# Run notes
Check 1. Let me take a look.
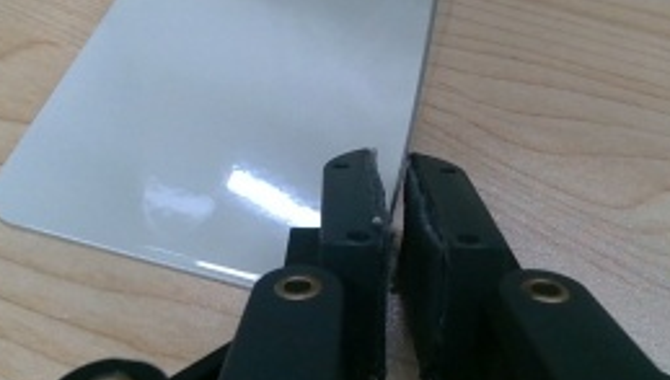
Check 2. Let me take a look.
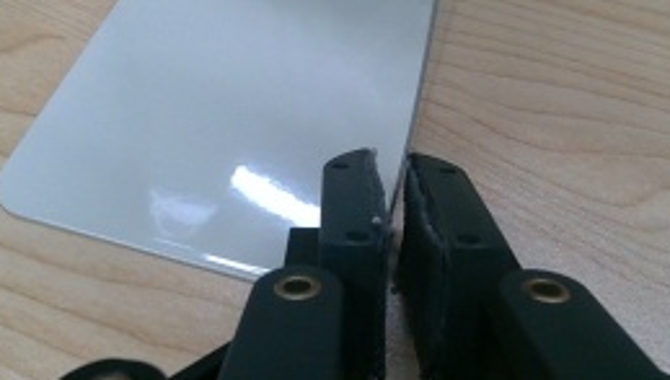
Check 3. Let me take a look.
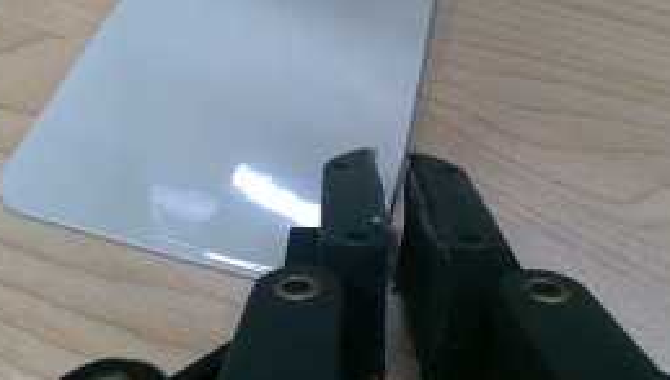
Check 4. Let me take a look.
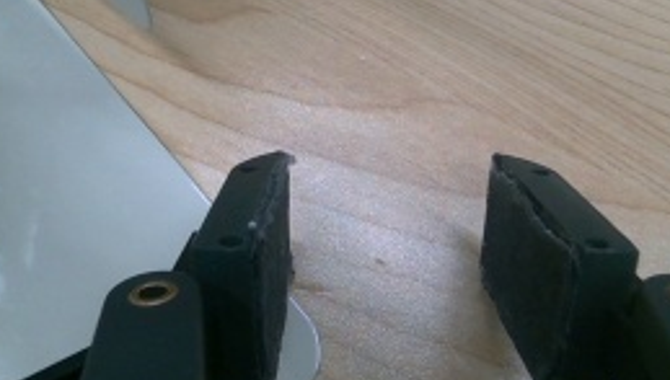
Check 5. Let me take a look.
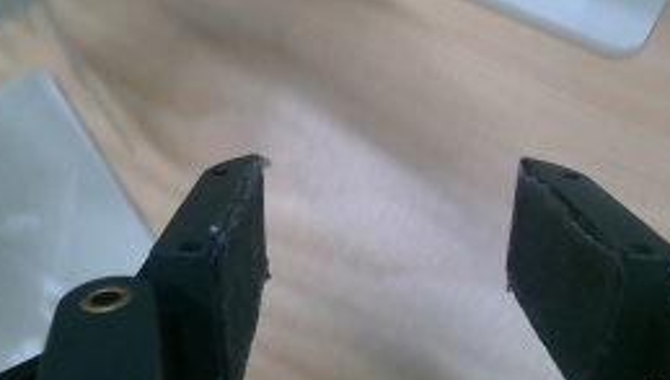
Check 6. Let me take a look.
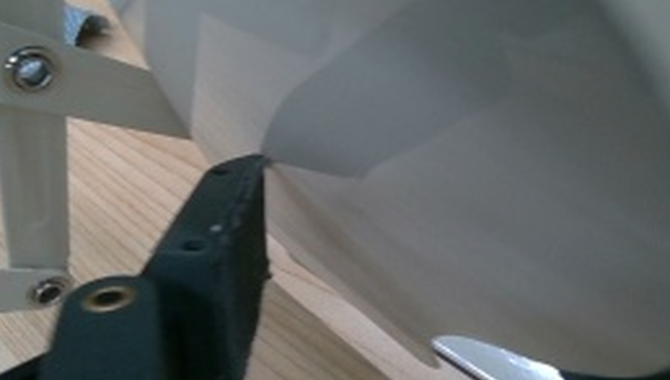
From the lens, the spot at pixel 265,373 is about 16.4cm away.
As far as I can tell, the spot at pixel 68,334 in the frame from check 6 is 6.5cm from the camera.
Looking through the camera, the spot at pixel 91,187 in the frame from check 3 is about 12.3cm away.
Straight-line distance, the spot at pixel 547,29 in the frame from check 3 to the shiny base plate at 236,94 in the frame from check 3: 8.0cm.
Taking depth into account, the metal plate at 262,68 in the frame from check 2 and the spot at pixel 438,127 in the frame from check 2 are 4.5cm apart.
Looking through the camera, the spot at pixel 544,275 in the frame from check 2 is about 7.2cm away.
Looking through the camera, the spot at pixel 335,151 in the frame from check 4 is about 12.3cm away.
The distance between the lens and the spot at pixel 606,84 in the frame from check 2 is 13.2cm.
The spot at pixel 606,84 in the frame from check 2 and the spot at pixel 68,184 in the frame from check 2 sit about 12.5cm from each other.
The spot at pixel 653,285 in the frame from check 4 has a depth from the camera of 6.4cm.
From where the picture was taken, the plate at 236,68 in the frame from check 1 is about 13.8cm away.
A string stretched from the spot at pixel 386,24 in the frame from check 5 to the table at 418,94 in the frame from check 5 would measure 3.2cm.
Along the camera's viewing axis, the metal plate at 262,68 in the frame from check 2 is 13.8cm out.
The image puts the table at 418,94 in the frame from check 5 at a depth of 18.1cm.
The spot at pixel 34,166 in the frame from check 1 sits 12.6cm from the camera.
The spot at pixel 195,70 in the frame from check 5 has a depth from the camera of 19.1cm.
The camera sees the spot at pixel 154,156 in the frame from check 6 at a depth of 20.9cm.
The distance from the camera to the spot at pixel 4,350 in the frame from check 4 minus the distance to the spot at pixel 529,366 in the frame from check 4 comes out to 2.5cm.
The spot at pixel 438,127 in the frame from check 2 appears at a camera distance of 12.7cm.
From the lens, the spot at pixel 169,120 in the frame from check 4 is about 12.7cm away.
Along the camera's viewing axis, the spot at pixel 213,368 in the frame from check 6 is 7.6cm out.
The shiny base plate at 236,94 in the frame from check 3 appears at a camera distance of 13.4cm.
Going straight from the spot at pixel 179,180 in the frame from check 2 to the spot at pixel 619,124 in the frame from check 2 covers 9.9cm.
